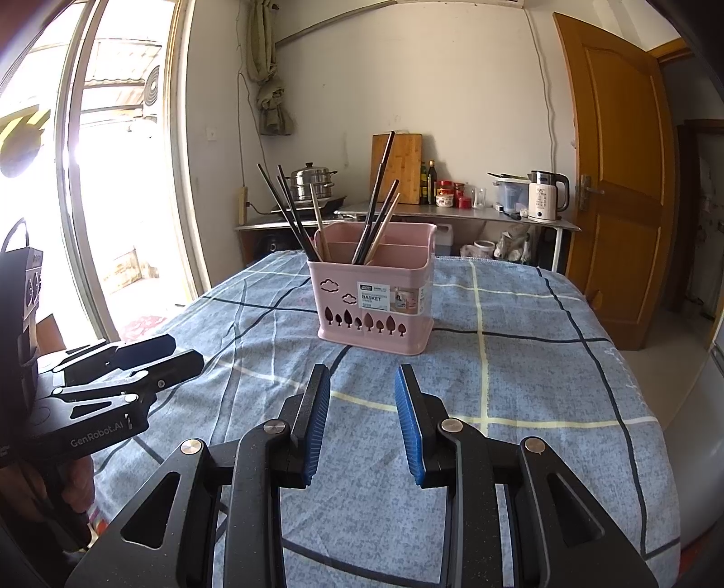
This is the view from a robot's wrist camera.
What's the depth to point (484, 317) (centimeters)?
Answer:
Roughly 38.6 centimeters.
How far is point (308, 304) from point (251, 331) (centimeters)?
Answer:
Roughly 11.3 centimeters.
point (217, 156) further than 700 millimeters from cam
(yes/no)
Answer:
Yes.
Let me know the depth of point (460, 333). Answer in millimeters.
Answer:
Roughly 360 millimeters.
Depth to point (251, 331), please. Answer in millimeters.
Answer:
Roughly 397 millimeters.
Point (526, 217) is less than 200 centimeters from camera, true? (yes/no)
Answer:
Yes.
